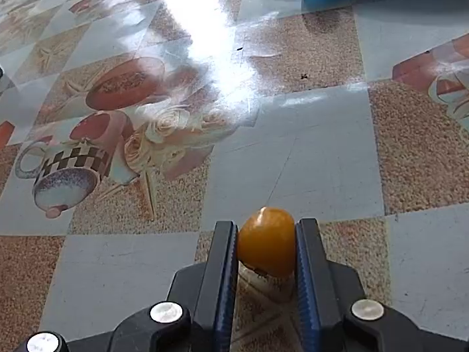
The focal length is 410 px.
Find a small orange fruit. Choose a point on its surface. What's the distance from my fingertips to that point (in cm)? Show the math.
Where the fingertips would meet: pixel (265, 245), depth ≈ 12.9 cm
Small orange fruit: pixel (263, 242), depth ≈ 11.1 cm
Forward = object depth - fingertip depth = 11.1 - 12.9 = -1.8 cm
Right of the fingertips ≈ -0.1 cm
Down from the fingertips ≈ -0.6 cm
Total distance = √(forward² + right² + down²) = √((-1.8)² + (-0.1)² + (-0.6)²) = 1.9 cm
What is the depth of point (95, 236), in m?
0.157
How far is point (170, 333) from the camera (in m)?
0.071
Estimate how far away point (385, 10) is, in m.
0.203
